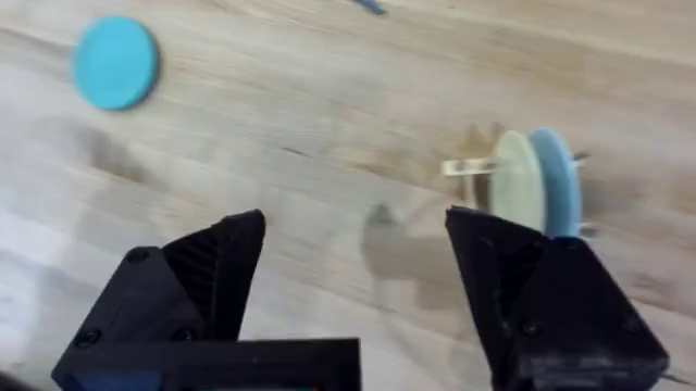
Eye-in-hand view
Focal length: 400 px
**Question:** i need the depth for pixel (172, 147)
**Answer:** About 47.2 centimeters.

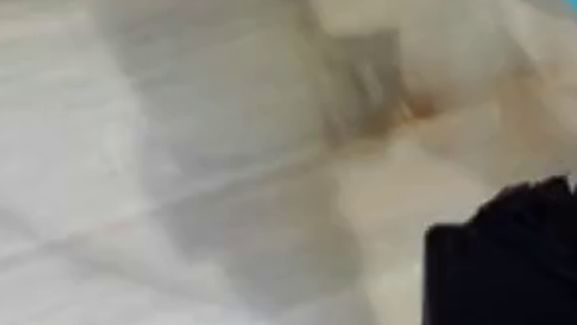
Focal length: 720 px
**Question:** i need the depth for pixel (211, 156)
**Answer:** About 42.5 centimeters.

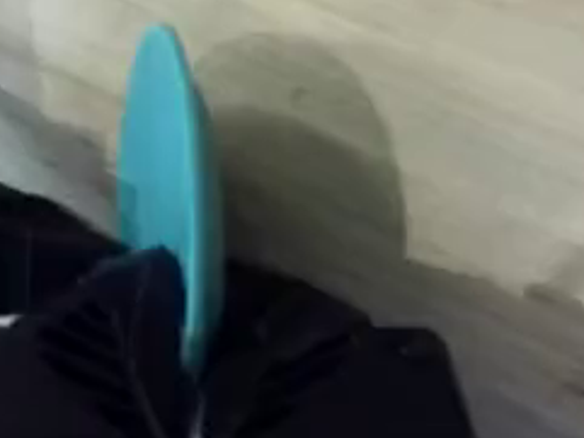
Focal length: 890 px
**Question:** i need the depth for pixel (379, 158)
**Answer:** About 22.3 centimeters.

